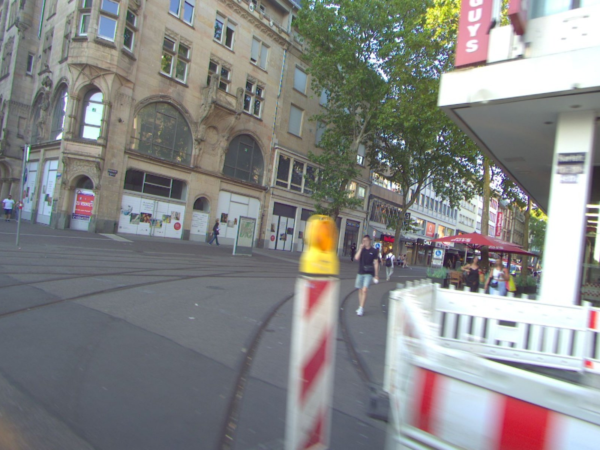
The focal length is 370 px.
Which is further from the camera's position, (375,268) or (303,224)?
(303,224)

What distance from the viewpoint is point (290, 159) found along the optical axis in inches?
1350

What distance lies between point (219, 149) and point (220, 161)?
0.89 m

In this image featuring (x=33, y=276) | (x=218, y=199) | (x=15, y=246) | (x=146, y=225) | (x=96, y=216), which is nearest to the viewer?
(x=33, y=276)

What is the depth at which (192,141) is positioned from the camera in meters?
27.2

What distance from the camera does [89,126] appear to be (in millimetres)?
22932

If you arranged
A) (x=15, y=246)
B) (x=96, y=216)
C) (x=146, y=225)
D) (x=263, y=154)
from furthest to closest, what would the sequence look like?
(x=263, y=154) > (x=146, y=225) > (x=96, y=216) > (x=15, y=246)

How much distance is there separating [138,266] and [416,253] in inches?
1940

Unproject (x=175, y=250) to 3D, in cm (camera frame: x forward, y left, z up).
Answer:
(2211, 727, -146)

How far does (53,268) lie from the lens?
10445mm

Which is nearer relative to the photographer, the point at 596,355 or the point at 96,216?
the point at 596,355

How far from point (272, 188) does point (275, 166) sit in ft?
6.23

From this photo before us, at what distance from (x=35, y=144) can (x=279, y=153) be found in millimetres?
18531

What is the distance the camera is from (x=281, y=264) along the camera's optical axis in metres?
24.3

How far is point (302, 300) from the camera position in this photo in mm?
10214

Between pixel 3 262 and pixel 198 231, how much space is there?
1752 cm

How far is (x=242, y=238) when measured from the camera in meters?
23.9

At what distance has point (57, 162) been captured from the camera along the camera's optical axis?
24.6 meters

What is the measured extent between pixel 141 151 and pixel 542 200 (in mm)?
22597

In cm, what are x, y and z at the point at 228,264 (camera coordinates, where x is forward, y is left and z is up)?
(1856, 354, -192)

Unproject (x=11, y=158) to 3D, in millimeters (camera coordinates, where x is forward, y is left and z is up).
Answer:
(28656, 21103, 4680)

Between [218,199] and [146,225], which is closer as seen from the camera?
[146,225]

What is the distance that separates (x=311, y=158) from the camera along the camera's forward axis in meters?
30.9
